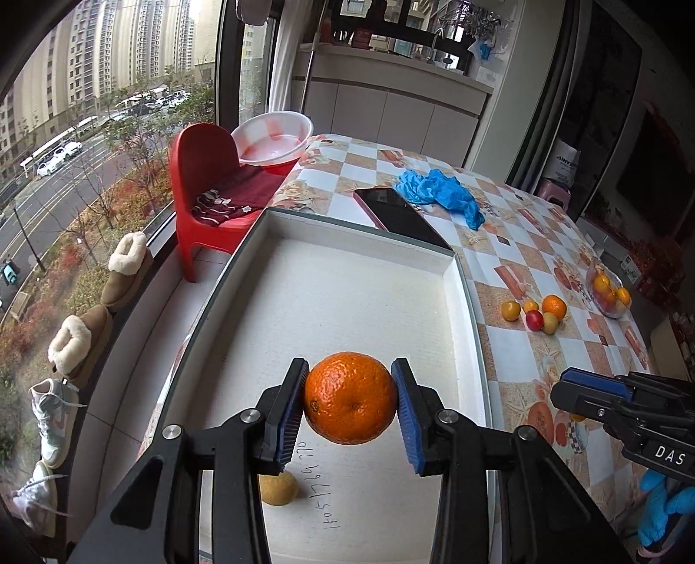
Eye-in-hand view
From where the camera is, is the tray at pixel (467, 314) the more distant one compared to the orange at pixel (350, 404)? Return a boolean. true
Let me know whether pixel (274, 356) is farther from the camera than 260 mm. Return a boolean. false
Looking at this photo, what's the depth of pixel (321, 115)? approximately 1341 mm
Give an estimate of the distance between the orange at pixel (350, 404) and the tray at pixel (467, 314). approximately 172 mm
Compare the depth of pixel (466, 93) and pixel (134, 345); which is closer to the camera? pixel (134, 345)
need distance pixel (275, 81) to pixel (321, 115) approximately 365 mm
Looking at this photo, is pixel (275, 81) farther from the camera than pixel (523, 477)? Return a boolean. true
